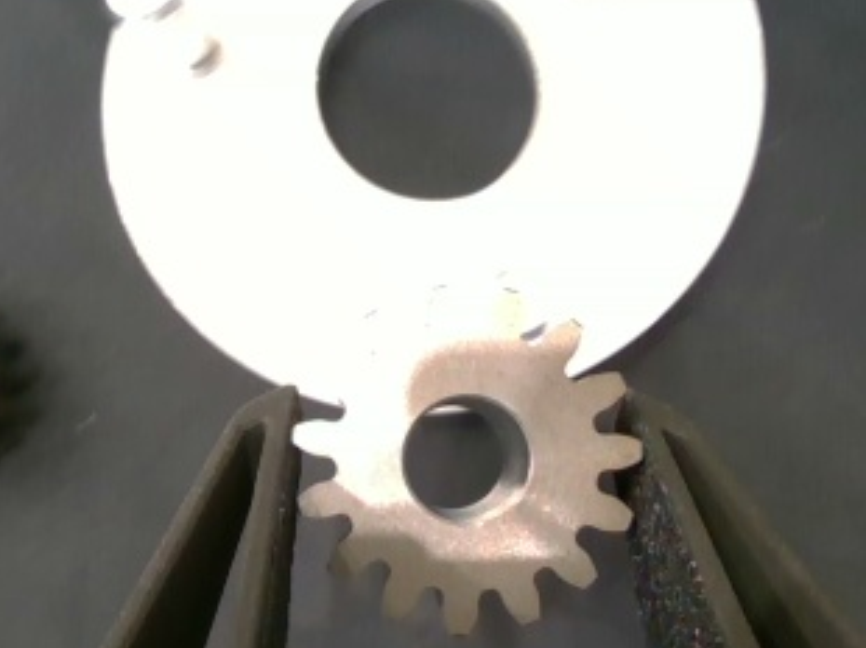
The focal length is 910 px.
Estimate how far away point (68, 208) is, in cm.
20.3
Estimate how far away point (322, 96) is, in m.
0.199
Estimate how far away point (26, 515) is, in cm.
20.2
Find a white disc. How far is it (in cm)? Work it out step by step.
Location: (277, 241)
Opposite edges: (110, 173), (750, 173)
Apparent span = 750 - 110 = 640 px
Physical span: about 13.5 cm
Distance from the camera = focal length * physical span / apparent span = 910 * 13.5 / 640 = 19.2 cm
